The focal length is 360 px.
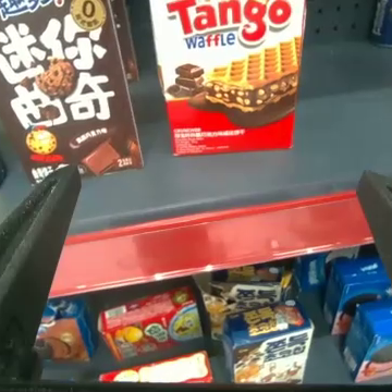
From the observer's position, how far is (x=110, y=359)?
0.608 metres

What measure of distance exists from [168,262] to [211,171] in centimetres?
7.9

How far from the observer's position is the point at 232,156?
29.2cm

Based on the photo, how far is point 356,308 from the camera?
1.661 ft

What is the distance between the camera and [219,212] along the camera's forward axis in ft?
0.800

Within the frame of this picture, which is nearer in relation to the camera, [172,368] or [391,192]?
[391,192]

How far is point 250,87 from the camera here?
0.259 metres

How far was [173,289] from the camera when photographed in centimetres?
59.8

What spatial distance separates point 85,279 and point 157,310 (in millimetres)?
356

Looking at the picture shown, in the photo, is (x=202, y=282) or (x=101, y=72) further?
(x=202, y=282)

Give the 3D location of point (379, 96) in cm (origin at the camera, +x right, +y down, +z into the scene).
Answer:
(18.1, -9.9, 35.7)

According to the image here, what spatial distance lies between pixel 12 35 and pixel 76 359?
55.3 cm

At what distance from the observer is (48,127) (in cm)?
25.0

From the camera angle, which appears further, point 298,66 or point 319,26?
point 319,26

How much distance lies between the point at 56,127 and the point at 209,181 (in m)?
0.116

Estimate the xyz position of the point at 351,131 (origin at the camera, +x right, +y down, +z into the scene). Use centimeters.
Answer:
(13.2, -5.5, 30.9)

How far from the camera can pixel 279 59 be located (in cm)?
24.8

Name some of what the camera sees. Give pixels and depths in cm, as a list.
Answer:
- wafer box (228, 71): 25.2 cm
